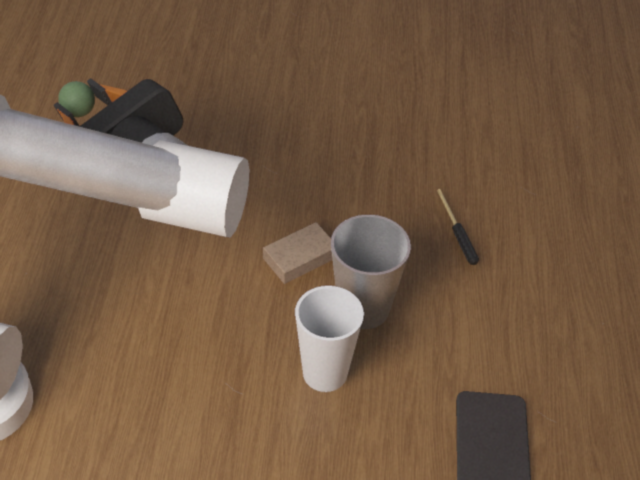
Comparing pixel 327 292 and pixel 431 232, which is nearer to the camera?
pixel 327 292

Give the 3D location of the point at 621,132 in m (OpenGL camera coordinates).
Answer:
(0.412, 0.147, -1.371)

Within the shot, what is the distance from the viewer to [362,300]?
108.7 centimetres

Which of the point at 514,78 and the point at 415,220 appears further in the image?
the point at 514,78

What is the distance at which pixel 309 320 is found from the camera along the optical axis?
1057mm

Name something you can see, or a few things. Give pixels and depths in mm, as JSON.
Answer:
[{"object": "screwdriver", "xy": [461, 235], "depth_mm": 1219}]

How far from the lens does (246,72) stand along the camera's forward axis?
1.427 meters

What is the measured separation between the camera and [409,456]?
3.387ft

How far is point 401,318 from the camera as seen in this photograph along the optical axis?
114.9cm

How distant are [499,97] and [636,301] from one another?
0.378 meters

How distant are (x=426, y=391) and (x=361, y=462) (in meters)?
0.113

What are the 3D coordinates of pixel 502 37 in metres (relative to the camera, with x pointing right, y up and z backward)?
(0.273, 0.303, -1.502)

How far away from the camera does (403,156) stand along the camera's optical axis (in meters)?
1.325

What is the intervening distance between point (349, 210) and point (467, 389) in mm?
289

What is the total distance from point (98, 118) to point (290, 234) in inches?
11.18

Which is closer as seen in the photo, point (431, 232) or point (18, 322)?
point (18, 322)

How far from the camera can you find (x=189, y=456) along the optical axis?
1.024m

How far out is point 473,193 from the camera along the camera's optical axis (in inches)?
50.57
